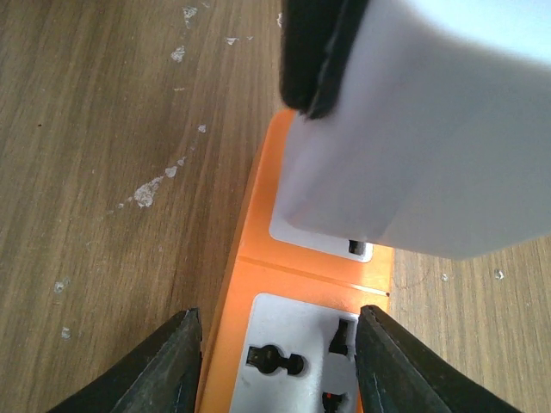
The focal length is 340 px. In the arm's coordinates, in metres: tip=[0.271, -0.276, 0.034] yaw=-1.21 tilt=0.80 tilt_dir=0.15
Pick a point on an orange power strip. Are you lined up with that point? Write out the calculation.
Orange power strip: at (250, 285)
Spot straight below the gripper: (276, 331)
Error right in the picture ≈ -0.008 m
Error up in the picture ≈ 0.013 m
Picture right, in the arm's axes = (cos(yaw), sin(yaw)) = (cos(-1.21), sin(-1.21)) = (0.353, -0.936)
Picture up, in the arm's axes = (-sin(yaw), cos(yaw)) = (0.936, 0.353)
Move = error right × picture right + error up × picture up = -0.008 × (0.353, -0.936) + 0.013 × (0.936, 0.353) = (0.009, 0.012) m
Target = tip + move = (0.271, -0.276) + (0.009, 0.012) = (0.280, -0.264) m
Length of the move = √(0.009² + 0.012²) = 0.015 m
Lined up (within 0.02 m)? 0.015 < 0.02, so yes
